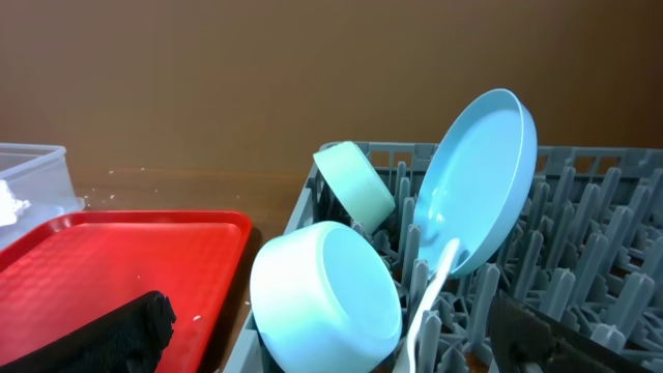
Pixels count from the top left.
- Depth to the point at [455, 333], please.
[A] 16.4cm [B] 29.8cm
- B
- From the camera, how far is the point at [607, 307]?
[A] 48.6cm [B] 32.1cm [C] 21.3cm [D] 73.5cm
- B
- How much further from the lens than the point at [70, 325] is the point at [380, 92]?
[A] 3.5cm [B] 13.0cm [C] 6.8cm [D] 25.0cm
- D
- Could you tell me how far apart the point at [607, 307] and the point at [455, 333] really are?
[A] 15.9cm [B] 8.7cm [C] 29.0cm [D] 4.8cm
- A
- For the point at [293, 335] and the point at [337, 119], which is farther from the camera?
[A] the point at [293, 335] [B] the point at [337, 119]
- B
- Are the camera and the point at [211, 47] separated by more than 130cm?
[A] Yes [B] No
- B
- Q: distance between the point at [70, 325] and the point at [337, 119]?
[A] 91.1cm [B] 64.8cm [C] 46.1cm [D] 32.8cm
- C
